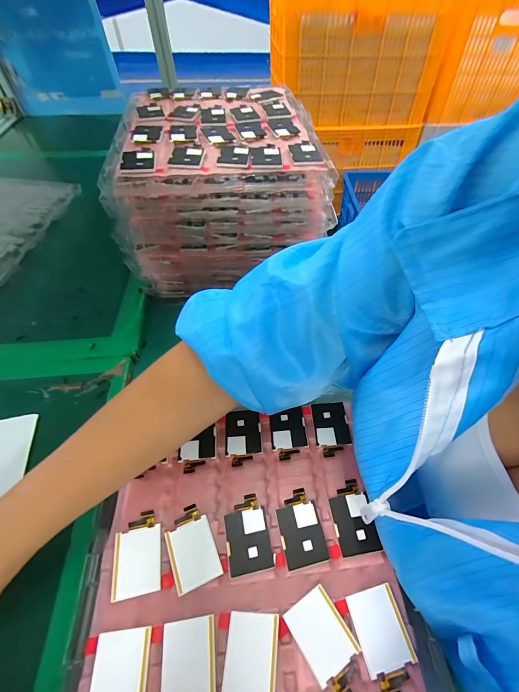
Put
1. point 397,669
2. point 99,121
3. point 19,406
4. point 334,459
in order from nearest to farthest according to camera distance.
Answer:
point 397,669 → point 334,459 → point 19,406 → point 99,121

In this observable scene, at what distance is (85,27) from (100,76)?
0.097 metres

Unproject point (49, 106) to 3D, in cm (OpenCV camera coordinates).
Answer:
(-54.9, -63.2, 96.1)

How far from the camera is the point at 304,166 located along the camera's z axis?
1.248 ft

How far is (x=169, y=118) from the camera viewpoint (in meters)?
0.468

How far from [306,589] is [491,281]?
24.8 centimetres

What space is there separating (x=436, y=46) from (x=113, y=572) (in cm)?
158.5

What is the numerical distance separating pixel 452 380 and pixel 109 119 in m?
1.189

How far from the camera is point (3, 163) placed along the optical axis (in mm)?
763

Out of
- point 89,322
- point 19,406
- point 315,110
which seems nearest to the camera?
point 19,406

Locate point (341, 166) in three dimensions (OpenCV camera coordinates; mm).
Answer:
(367, -770, 1432)

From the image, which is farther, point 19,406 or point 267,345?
point 19,406

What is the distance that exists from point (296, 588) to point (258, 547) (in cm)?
4.0

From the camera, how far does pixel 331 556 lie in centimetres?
25.3

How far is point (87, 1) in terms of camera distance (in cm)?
82.0

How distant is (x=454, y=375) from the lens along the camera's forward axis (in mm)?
145

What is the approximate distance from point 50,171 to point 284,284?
2.632 ft

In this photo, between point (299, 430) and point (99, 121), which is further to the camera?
point (99, 121)

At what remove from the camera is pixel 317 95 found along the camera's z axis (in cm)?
124.5

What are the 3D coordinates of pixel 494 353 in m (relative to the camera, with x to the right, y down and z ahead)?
(0.105, 0.004, 0.137)

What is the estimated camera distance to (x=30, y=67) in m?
0.901

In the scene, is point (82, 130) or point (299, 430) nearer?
point (299, 430)

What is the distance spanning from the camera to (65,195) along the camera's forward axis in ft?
2.020
